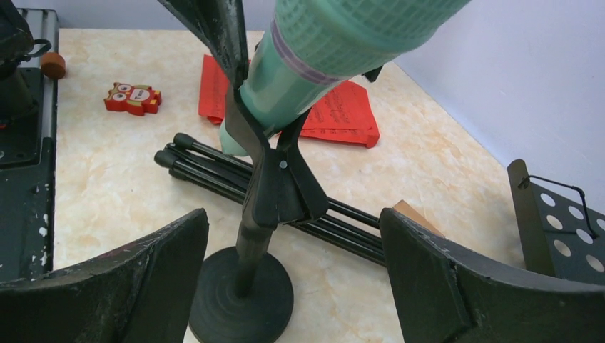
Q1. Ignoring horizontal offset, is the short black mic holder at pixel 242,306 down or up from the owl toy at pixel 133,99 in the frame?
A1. down

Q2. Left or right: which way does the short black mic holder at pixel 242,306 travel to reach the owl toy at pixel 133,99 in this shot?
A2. left

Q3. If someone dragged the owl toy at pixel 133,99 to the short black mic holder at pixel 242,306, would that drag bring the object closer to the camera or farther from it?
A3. closer

